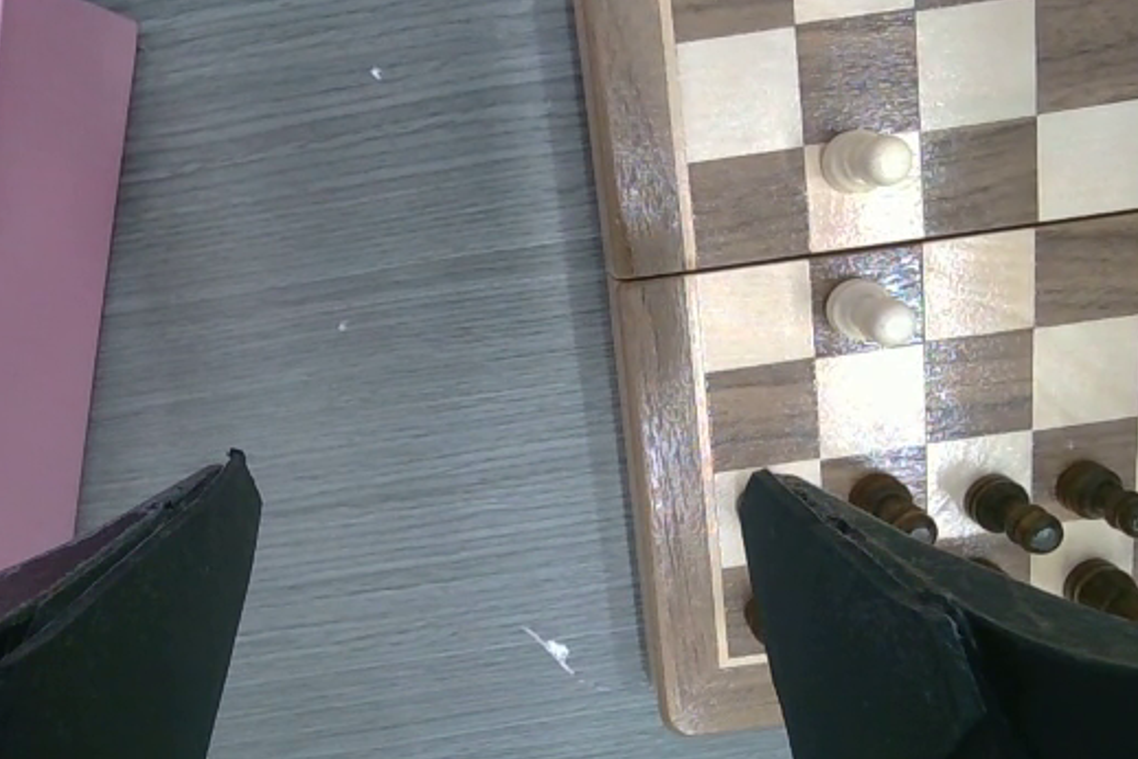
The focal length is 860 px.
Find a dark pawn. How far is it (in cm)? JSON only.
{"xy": [996, 501], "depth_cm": 23.8}
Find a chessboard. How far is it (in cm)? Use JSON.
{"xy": [1064, 347], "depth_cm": 23.6}
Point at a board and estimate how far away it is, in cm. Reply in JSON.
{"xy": [777, 1], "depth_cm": 21.4}
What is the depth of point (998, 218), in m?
0.227
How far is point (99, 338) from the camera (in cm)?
25.6
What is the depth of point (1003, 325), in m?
0.234
